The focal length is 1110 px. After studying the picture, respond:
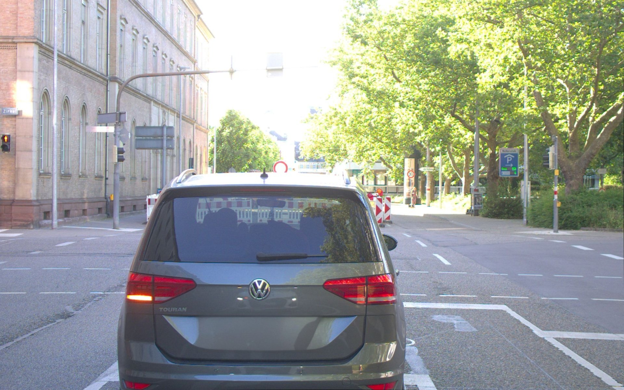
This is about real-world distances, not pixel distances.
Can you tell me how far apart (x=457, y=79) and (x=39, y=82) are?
1050 inches

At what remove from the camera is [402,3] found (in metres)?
66.3

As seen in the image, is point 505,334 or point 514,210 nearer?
point 505,334

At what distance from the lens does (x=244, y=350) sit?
6.08 meters

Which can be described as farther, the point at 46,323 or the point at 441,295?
the point at 441,295

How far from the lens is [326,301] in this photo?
608 centimetres

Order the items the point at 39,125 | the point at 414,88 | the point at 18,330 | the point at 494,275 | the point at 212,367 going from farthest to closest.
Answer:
the point at 414,88 → the point at 39,125 → the point at 494,275 → the point at 18,330 → the point at 212,367

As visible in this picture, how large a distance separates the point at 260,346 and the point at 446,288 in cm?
1098

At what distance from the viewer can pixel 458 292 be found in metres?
16.3

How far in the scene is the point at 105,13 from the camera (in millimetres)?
44870

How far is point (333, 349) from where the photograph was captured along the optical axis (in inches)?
242

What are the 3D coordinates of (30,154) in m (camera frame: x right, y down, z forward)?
(-8.83, -1.16, 35.24)

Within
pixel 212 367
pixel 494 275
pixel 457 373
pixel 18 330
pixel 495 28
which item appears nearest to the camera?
pixel 212 367

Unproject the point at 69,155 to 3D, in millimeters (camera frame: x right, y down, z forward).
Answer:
(-8442, -1233, 39101)

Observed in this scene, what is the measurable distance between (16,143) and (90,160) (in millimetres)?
7764

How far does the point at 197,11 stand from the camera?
238ft

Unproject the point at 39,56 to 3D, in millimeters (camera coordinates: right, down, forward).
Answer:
(-8565, -4231, 35245)

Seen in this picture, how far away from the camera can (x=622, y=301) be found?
15.4m

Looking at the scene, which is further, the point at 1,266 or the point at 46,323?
the point at 1,266

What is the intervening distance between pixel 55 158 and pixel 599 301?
25.9 metres

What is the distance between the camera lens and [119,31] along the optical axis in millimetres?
47568

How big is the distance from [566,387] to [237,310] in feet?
12.3

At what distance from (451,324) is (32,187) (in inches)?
992
